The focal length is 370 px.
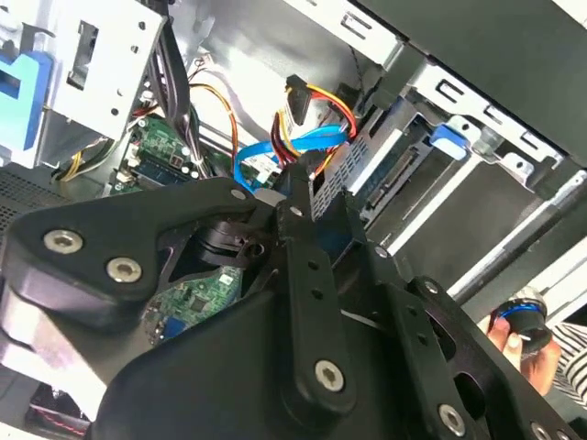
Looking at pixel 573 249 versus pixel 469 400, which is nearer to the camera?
pixel 469 400

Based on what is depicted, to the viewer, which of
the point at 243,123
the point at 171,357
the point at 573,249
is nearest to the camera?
the point at 171,357

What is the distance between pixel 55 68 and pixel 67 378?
143 mm

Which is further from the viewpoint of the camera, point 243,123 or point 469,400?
point 243,123

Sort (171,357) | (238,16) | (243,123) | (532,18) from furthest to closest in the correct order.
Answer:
(243,123), (238,16), (532,18), (171,357)

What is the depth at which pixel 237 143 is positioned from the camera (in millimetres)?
299

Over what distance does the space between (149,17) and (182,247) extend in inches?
4.04

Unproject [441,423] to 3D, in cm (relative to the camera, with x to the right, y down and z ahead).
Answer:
(2.6, 3.6, 6.3)

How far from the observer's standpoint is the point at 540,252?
18.2cm

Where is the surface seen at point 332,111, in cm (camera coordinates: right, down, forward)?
(3.2, -8.5, 28.7)

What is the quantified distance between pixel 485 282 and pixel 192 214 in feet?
0.56

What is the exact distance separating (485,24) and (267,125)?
0.713 ft

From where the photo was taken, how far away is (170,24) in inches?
6.84

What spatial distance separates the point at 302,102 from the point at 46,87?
4.62 inches

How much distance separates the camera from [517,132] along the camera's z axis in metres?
0.15

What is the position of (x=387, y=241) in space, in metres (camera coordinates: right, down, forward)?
(0.054, 0.013, 0.207)

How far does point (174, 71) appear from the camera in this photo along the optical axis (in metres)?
0.18

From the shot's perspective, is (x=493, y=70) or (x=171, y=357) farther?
(x=493, y=70)

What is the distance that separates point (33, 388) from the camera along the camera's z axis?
314mm

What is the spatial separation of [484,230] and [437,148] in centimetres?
7.6

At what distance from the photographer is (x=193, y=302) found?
42.3 centimetres

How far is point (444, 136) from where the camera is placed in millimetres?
165

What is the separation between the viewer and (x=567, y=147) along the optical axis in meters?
0.15
